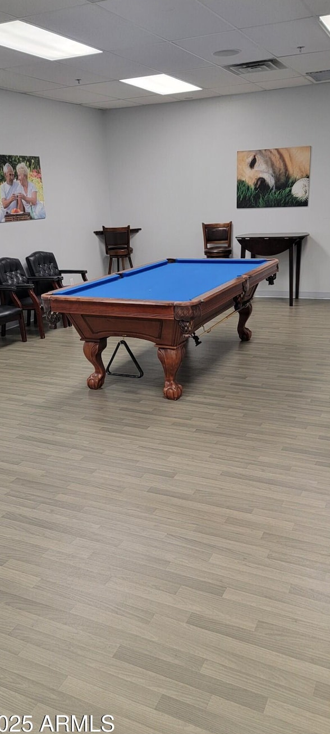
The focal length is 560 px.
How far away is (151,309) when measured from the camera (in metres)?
3.84

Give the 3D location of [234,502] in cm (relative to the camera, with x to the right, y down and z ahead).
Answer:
(35, 68, 279)

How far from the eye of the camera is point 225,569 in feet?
7.59

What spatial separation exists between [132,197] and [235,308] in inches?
175

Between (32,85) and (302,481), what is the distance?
5.46 meters

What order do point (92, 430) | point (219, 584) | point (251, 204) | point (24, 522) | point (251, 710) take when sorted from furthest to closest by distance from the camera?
point (251, 204) → point (92, 430) → point (24, 522) → point (219, 584) → point (251, 710)

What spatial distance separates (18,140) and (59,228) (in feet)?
4.32

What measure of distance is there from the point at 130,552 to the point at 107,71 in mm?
5014

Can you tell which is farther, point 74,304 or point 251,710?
point 74,304

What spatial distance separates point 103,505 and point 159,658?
1.03 m

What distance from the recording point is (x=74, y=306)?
4131 mm

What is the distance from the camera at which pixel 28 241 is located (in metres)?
7.09

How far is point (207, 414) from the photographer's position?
155 inches

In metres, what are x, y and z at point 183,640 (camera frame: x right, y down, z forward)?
(0.06, 0.95, 1.95)

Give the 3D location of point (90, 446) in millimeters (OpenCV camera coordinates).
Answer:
(-471, 504, 3522)

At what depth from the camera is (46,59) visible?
502cm

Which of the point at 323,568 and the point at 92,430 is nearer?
the point at 323,568

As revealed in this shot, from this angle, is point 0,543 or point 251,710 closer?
point 251,710

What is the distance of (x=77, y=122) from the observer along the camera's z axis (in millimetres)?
7925

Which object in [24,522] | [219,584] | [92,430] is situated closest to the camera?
[219,584]

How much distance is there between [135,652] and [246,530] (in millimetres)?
836

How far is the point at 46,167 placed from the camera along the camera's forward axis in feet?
24.1

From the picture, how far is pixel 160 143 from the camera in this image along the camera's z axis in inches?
328
